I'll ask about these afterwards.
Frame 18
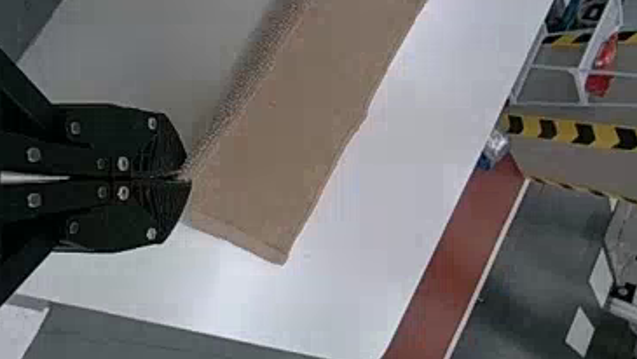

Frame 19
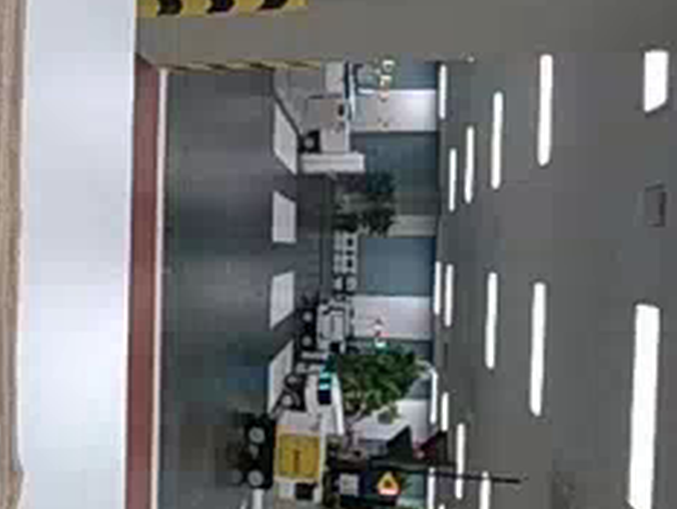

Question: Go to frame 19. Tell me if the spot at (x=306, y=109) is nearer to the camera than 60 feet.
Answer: yep

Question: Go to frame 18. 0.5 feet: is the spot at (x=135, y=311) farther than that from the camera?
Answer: yep

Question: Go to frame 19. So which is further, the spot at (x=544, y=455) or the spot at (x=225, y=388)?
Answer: the spot at (x=544, y=455)

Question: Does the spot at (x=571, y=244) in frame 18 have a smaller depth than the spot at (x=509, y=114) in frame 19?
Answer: yep

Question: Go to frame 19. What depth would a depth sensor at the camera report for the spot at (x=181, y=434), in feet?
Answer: 11.9 feet

